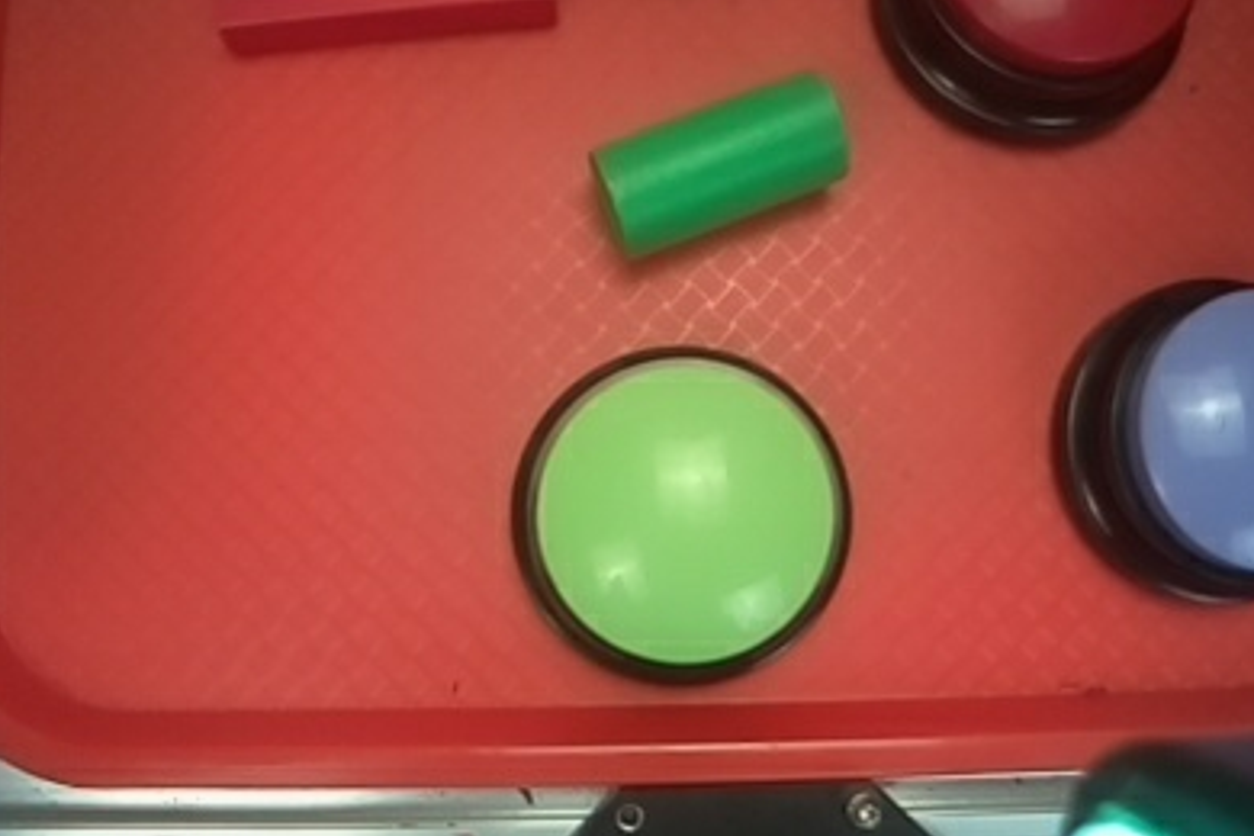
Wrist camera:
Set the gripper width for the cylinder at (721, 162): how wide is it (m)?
It measures about 0.028 meters.
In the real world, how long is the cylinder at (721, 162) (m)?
Roughly 0.063 meters.
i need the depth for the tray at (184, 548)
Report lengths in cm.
Around 28.0 centimeters.
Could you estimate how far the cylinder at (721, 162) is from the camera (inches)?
Depth: 10.3 inches.
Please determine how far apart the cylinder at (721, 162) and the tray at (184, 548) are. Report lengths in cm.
They're about 17.2 centimeters apart.
